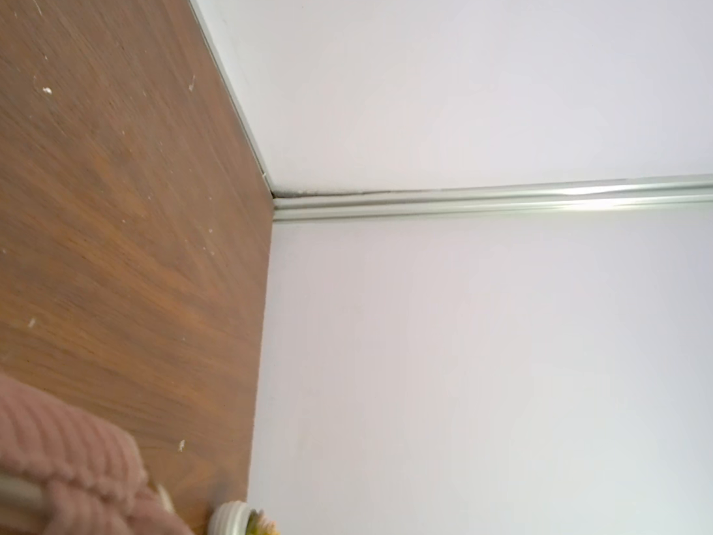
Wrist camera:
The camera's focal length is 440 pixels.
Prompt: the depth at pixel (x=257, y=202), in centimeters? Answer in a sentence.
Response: Pixel (x=257, y=202) sits 67.3 cm from the camera.

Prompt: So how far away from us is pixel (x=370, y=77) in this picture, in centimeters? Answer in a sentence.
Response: From where the picture was taken, pixel (x=370, y=77) is about 53.0 cm away.

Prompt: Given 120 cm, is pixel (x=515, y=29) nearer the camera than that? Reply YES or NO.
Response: YES.

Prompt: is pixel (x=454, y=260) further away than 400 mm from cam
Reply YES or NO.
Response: YES.

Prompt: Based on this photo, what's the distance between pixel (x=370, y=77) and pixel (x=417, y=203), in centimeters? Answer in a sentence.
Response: The Euclidean distance from pixel (x=370, y=77) to pixel (x=417, y=203) measures 25.4 cm.

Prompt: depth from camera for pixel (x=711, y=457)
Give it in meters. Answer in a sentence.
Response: The camera is separated from pixel (x=711, y=457) by 0.614 m.

